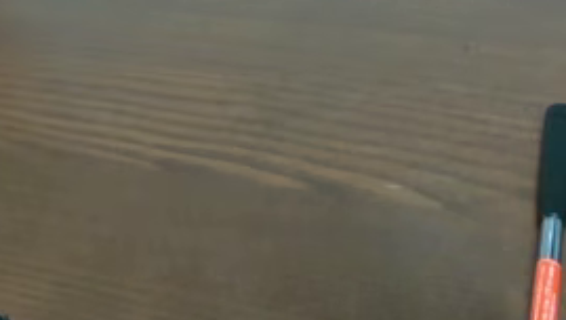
depth at the surface at (158, 62): 0.414 metres
the surface at (455, 22) z-depth: 0.420 metres
straight-line distance the surface at (66, 203) to the surface at (407, 169): 0.159 metres
the surface at (198, 228)/the surface at (434, 81) closer to camera: The surface at (198, 228)
the surface at (66, 203) distance from viewpoint: 0.329 metres
the surface at (407, 169) observed depth: 0.323 metres
